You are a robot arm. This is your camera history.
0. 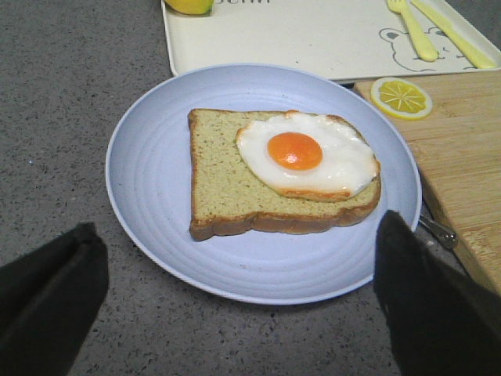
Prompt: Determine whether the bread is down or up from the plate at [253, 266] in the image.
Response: up

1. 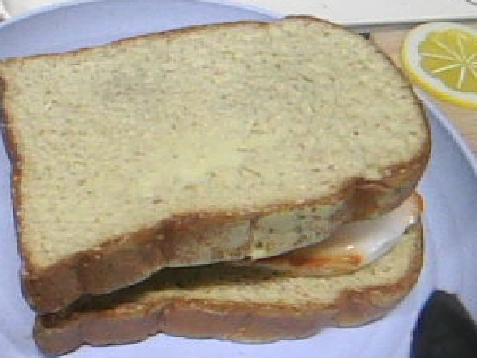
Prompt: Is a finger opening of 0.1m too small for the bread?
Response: yes

